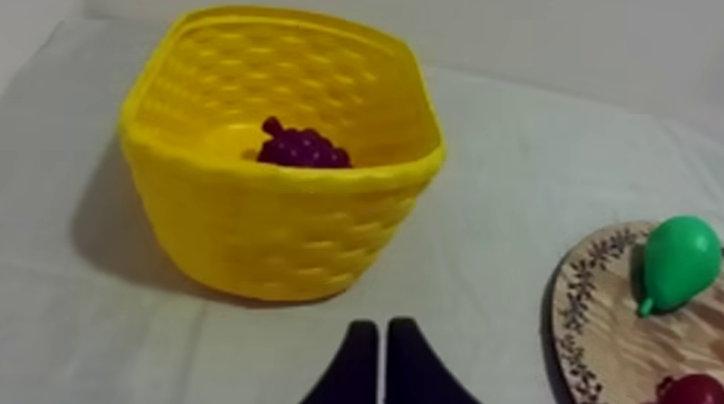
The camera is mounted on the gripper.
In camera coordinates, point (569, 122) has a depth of 64.5 centimeters.
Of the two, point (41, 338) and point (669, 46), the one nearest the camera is point (41, 338).
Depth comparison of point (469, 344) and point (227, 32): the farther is point (227, 32).
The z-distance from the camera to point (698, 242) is 39.5 centimeters.
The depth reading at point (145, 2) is 64.8 centimeters.
